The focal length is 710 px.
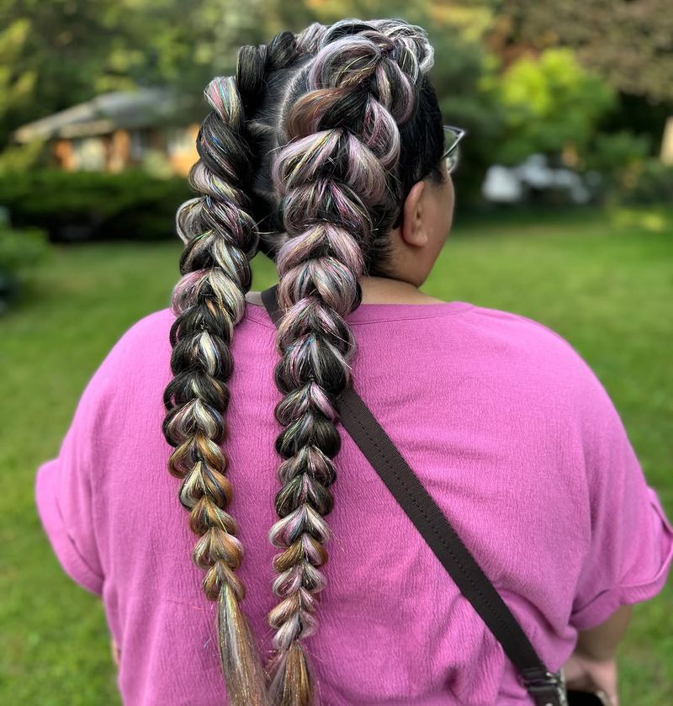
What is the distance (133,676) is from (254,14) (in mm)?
16828

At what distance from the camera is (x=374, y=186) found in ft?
3.45

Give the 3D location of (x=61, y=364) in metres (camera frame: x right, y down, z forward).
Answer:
(-2.60, 0.11, 6.70)

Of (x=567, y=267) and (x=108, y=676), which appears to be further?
(x=567, y=267)

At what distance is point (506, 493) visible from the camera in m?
1.12

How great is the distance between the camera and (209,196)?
1153 millimetres

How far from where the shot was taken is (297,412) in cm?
105

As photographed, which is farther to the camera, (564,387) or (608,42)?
(608,42)

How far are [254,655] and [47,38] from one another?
23850 millimetres

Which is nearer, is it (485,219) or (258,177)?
(258,177)

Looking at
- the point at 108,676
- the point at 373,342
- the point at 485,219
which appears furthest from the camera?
the point at 485,219

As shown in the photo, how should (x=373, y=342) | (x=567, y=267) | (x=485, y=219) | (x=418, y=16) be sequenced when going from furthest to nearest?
1. (x=485, y=219)
2. (x=418, y=16)
3. (x=567, y=267)
4. (x=373, y=342)

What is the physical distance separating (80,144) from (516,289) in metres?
22.1

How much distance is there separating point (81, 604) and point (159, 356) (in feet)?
8.92

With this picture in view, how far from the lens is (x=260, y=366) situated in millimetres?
1125

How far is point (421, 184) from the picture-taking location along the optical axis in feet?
3.81

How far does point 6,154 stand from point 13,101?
1242mm

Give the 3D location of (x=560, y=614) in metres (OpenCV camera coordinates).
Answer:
(0.40, 0.46, 1.25)

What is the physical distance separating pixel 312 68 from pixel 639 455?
4130 millimetres

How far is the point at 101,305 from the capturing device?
9102mm

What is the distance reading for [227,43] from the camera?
16.2 m

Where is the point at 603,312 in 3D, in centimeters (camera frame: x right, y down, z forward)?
(310, -47, 822)

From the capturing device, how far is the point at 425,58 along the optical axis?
45.3 inches
